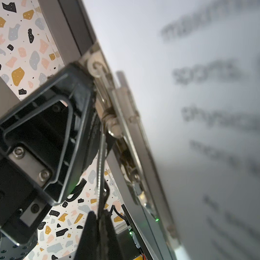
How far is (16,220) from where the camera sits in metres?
0.094

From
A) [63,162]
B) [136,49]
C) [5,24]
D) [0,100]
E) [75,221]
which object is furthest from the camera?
[75,221]

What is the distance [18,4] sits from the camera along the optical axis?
482mm

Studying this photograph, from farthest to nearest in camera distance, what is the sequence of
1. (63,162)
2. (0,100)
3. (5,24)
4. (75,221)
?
1. (75,221)
2. (5,24)
3. (0,100)
4. (63,162)

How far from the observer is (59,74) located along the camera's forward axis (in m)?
0.065

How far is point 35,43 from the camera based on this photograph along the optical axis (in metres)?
0.527

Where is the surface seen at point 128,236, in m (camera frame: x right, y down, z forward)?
(-0.007, 0.260, 0.434)

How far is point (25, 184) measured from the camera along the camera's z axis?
99mm

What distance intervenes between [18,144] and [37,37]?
599 millimetres

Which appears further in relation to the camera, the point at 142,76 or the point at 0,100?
the point at 0,100

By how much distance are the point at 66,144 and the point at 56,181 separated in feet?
0.090

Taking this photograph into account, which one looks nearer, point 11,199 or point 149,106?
point 149,106

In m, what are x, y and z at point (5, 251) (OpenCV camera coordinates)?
(-0.155, 0.143, 0.178)

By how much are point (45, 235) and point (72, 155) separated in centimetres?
82.0

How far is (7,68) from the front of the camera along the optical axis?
50.7cm

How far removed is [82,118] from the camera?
0.073 metres

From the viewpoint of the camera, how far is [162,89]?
3.8 cm

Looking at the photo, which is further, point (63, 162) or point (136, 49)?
point (63, 162)

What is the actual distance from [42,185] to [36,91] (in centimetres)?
5.9

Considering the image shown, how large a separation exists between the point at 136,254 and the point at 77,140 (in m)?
0.438

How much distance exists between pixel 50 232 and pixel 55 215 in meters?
0.083

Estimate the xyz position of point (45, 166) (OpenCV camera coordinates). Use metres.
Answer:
(-0.057, 0.023, 0.101)

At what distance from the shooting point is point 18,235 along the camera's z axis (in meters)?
0.093
